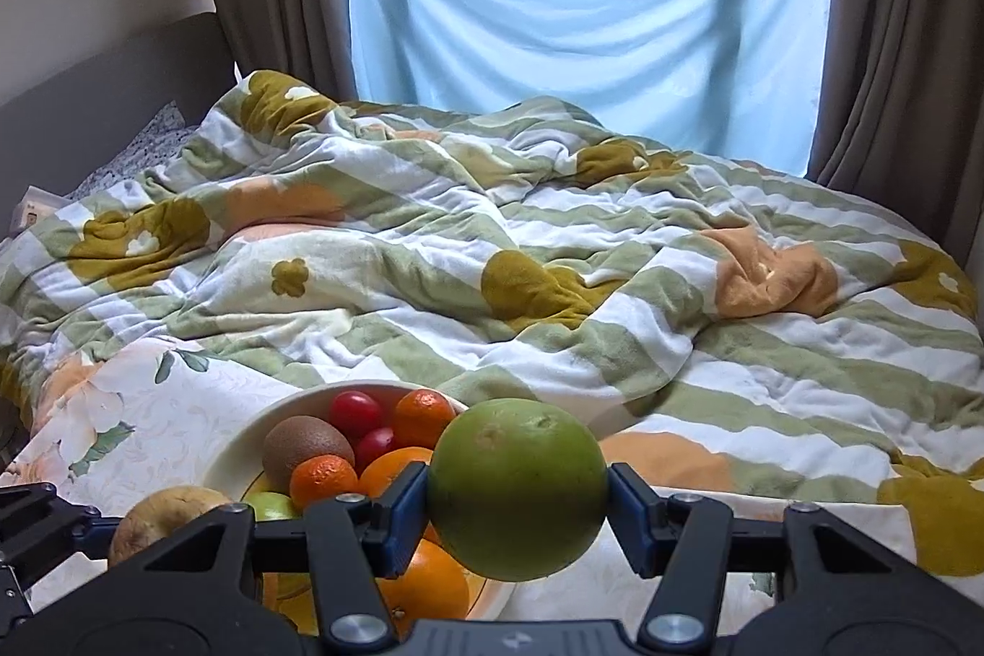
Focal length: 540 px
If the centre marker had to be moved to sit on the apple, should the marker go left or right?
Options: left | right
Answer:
left
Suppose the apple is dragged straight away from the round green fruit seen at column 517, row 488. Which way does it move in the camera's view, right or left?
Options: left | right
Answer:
left
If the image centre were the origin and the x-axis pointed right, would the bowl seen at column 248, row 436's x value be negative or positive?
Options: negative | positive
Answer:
negative
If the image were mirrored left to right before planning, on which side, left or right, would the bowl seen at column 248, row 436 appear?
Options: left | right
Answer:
right
